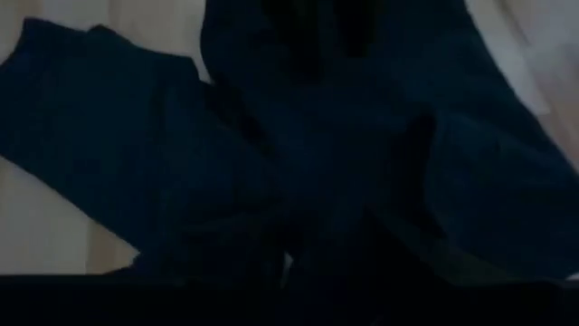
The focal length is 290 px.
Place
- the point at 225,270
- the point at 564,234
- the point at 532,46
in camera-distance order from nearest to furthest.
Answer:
the point at 225,270
the point at 564,234
the point at 532,46

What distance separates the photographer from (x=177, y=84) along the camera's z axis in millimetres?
170

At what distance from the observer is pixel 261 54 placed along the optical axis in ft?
0.588

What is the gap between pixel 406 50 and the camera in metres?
0.185

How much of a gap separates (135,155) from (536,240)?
20.6cm

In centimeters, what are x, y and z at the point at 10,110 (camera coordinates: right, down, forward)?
(-15.7, -3.0, 16.3)

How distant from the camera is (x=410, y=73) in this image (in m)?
0.178

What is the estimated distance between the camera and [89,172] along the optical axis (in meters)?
0.151

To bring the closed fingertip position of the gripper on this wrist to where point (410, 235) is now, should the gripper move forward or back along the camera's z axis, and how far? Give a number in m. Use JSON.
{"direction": "back", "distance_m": 0.032}

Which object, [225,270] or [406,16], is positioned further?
[406,16]

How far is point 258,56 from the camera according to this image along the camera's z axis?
179 millimetres

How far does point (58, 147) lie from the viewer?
15.6 centimetres

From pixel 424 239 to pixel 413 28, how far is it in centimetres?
16.6

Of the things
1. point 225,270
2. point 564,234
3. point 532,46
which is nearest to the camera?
point 225,270

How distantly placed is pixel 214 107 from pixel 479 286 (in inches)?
5.87

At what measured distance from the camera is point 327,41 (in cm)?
18.3

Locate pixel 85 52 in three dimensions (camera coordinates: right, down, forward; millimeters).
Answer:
(-125, -68, 177)

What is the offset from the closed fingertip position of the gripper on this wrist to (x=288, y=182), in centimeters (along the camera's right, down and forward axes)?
(-1.2, -0.9, 3.8)

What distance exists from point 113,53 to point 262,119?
0.336 ft

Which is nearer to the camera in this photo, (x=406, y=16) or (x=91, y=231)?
(x=91, y=231)

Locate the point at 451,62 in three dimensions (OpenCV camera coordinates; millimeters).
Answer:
(102, -64, 183)

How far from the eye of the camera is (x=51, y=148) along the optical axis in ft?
0.509

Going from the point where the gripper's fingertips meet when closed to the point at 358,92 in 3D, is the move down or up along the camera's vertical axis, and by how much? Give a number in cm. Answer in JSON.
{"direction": "up", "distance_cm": 6.0}

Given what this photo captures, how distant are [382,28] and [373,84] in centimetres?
4.5

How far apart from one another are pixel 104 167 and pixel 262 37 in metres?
0.117

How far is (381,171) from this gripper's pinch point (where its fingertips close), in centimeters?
5.9

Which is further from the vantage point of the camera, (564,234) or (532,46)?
(532,46)
